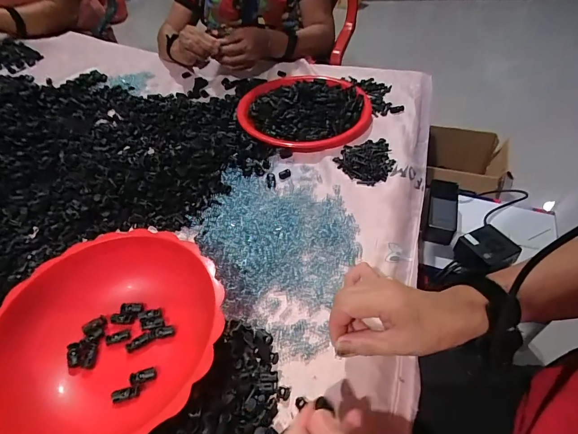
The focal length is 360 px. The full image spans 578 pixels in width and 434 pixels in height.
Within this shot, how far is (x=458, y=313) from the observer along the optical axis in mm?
330

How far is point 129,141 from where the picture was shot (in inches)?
27.52

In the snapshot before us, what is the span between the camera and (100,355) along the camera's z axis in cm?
41.2

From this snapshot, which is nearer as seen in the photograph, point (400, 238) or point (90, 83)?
point (400, 238)

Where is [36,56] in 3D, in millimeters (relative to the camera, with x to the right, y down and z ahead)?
(-719, -457, 1015)

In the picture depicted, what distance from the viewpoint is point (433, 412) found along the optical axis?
40.3cm

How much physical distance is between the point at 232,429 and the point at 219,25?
1011 mm

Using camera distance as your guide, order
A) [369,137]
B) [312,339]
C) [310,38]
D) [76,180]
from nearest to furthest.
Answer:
[312,339] → [76,180] → [369,137] → [310,38]

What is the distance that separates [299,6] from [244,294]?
0.894m

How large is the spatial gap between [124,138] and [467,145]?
1117mm

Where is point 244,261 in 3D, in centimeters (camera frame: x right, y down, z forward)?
(-5.9, 5.9, 47.4)

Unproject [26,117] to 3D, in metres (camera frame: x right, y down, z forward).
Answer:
(-0.518, -0.197, 0.703)

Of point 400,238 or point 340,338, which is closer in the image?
point 340,338

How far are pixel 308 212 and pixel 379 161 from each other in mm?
165

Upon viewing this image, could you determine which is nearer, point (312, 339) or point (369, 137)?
point (312, 339)

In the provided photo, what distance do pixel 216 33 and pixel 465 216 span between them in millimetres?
825

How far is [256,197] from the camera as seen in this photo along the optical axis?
573 millimetres

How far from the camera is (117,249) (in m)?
0.441

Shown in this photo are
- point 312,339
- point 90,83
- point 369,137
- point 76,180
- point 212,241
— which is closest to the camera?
point 312,339

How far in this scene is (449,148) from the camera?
49.85 inches

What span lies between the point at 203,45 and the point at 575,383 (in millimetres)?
816

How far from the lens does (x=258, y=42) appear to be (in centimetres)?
82.9

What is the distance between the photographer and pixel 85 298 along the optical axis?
0.433 m
